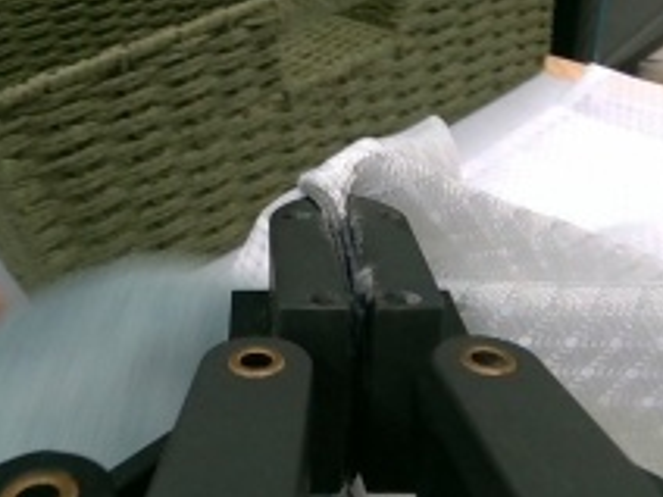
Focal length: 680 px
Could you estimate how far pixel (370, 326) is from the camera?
8.2 centimeters.
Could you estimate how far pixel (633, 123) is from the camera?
41.2 centimeters.
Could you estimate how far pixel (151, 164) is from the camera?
30.1 centimeters.
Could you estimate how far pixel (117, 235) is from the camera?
30.6 centimeters.
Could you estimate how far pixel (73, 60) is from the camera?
50.4 centimeters.
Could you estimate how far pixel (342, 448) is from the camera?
8.4 centimeters.
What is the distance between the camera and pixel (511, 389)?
7.0 centimeters.
